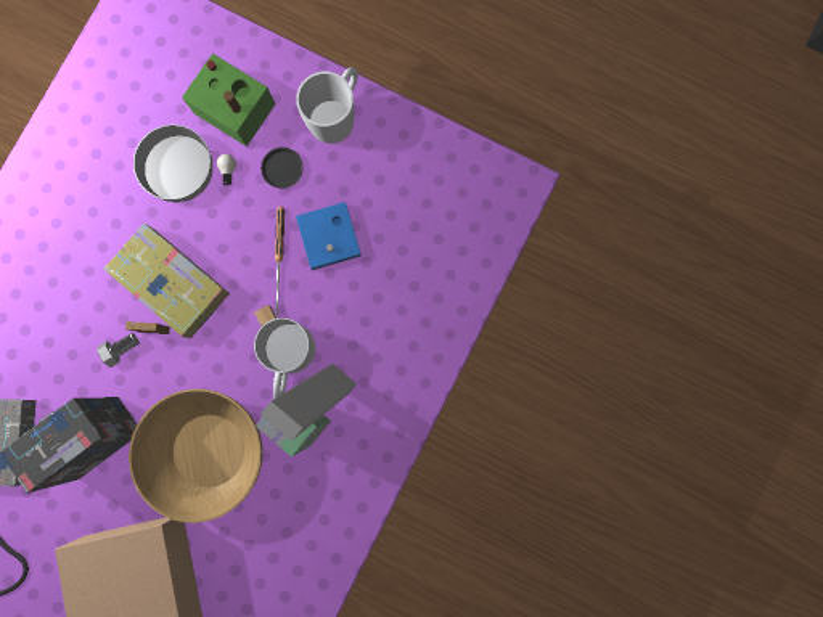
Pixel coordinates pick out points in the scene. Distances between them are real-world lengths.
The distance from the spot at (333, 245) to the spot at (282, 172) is 13.5 cm.
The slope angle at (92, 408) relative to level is 89 degrees.
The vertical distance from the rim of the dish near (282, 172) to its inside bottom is 0.7 cm.
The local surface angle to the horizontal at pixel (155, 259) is 0 degrees.
